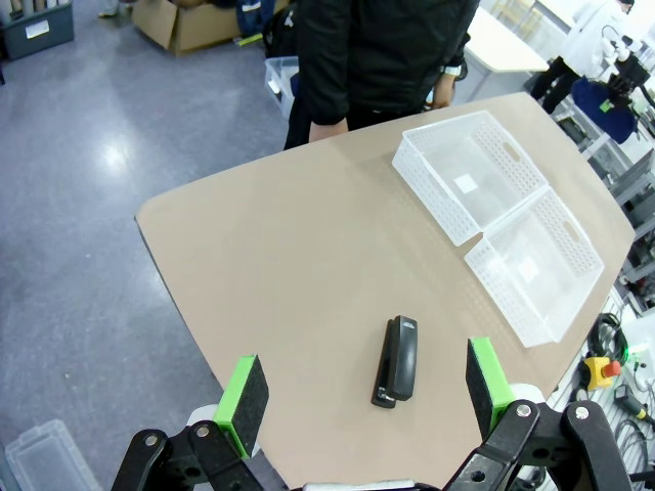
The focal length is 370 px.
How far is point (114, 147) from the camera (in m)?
1.503
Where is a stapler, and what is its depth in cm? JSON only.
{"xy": [397, 360], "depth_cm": 43.4}
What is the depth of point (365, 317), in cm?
50.2
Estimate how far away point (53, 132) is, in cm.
143.5
